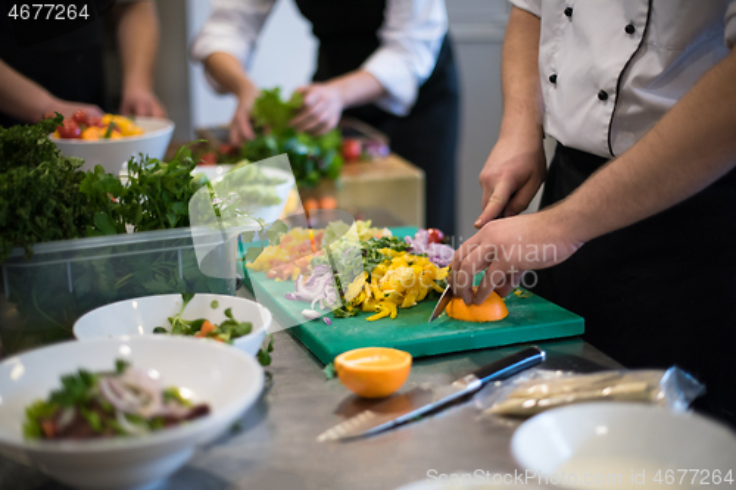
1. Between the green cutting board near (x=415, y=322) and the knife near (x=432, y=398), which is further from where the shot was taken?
the green cutting board
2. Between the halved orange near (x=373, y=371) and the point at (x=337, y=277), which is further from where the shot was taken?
the point at (x=337, y=277)
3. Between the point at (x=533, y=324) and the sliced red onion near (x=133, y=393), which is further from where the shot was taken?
the point at (x=533, y=324)
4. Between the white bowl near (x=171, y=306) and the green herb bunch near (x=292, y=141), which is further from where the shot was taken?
the green herb bunch
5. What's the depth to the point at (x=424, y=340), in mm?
1017 mm
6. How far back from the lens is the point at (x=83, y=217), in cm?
99.9 cm
